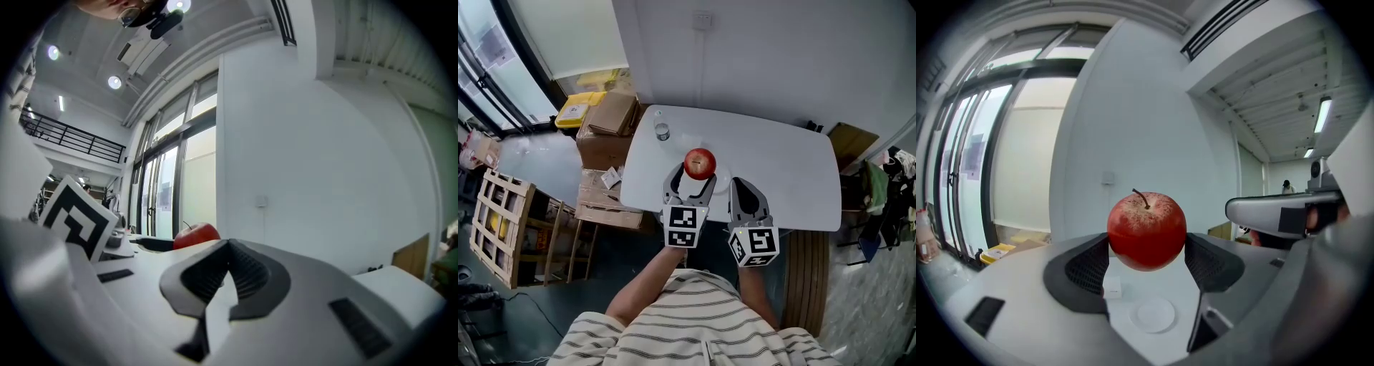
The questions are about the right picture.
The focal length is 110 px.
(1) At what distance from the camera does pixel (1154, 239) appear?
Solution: 67 mm
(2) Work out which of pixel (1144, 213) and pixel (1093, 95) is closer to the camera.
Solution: pixel (1144, 213)
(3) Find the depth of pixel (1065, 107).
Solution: 550 mm
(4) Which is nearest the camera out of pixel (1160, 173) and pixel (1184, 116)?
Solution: pixel (1160, 173)
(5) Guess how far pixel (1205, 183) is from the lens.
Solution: 1072 mm
